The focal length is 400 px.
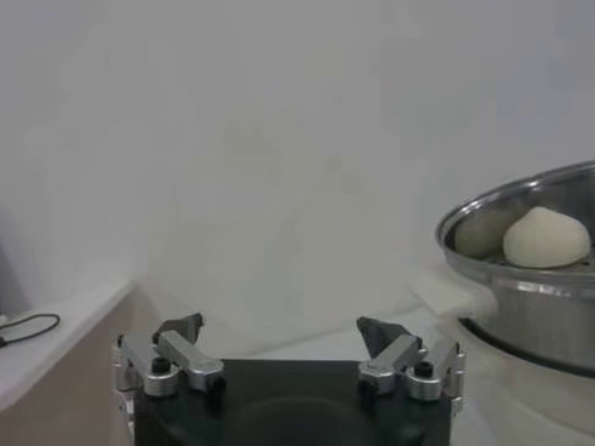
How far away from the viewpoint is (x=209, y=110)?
656mm

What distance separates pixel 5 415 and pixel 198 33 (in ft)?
2.781

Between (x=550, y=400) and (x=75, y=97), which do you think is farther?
(x=75, y=97)

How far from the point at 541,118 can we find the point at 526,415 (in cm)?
47.6

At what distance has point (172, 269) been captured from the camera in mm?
706

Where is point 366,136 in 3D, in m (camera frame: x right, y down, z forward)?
(0.112, -0.142, 0.667)

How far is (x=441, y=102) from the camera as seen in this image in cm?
65.4

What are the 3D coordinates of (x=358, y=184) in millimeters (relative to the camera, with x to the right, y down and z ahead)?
(100, -64, 682)

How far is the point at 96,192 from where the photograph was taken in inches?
26.65

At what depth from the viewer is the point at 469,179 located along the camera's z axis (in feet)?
2.235

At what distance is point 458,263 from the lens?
35.2cm

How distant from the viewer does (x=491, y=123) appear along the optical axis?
65.8 cm

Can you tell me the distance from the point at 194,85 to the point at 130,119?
0.125 m

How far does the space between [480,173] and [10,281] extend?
864mm

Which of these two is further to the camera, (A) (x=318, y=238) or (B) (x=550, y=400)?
(A) (x=318, y=238)

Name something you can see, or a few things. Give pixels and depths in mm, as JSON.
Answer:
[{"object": "steamer wall", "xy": [567, 315], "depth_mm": 271}]

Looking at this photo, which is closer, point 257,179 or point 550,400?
point 550,400

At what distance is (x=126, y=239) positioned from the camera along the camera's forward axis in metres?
0.694
